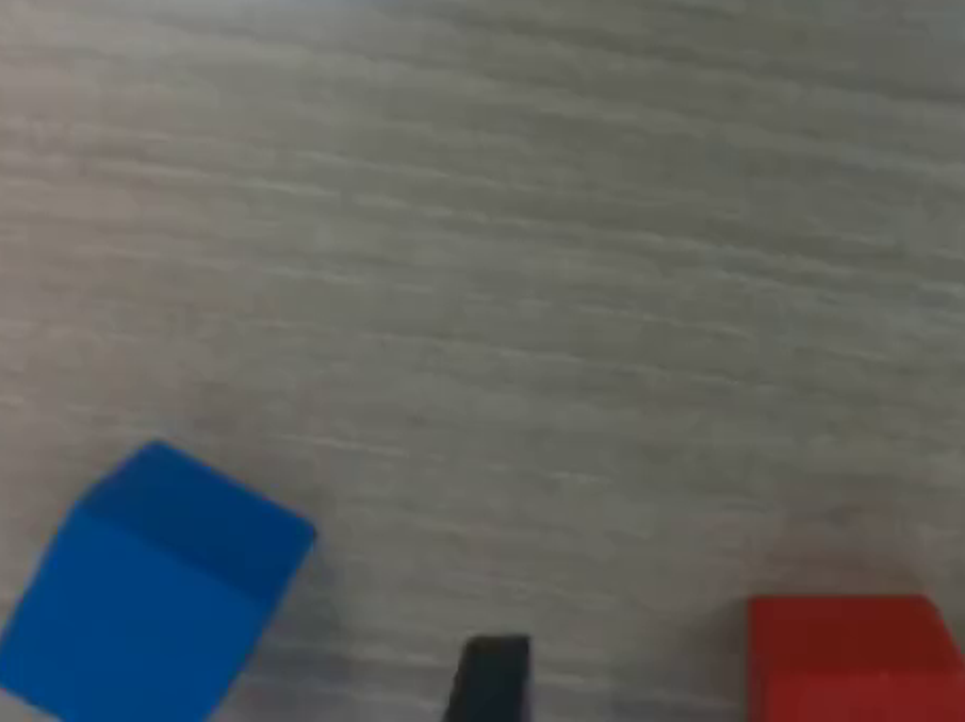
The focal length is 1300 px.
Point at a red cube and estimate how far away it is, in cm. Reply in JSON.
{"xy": [833, 659], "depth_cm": 16.0}
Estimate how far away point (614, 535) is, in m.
0.179
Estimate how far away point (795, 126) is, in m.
0.174
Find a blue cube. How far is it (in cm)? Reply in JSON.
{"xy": [152, 599], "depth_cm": 15.1}
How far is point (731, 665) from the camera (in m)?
0.181
